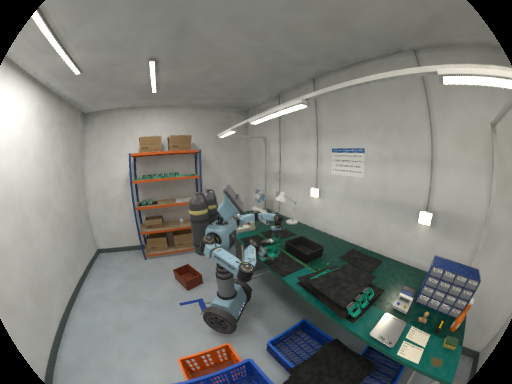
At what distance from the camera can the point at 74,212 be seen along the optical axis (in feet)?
5.24

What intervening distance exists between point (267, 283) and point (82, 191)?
345.0cm

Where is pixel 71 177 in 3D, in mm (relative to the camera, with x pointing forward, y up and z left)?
(1560, 226, 2879)

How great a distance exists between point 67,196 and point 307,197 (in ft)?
11.65

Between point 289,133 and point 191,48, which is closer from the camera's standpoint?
point 191,48

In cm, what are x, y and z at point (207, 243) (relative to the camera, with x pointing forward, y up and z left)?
(103.9, -33.0, 31.1)

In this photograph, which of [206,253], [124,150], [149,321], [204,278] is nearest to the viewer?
[206,253]

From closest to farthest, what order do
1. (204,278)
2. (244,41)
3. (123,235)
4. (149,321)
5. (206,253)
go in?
1. (206,253)
2. (244,41)
3. (149,321)
4. (204,278)
5. (123,235)

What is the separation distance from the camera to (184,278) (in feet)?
6.82

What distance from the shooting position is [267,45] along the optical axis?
1.18 m

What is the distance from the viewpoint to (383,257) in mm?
1227

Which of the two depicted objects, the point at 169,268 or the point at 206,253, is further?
the point at 169,268

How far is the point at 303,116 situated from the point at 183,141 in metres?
1.90

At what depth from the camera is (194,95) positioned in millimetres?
2351

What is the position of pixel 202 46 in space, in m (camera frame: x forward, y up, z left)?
(1.130, 1.339, 0.492)

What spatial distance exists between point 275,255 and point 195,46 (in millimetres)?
2050

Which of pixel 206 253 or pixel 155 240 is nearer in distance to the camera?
pixel 206 253

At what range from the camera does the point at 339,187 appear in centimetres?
176.1

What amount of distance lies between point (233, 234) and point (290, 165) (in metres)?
1.53

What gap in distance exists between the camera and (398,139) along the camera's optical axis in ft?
3.60

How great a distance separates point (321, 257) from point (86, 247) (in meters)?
3.52

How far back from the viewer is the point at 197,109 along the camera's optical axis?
2899 mm

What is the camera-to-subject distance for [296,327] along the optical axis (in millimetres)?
1224
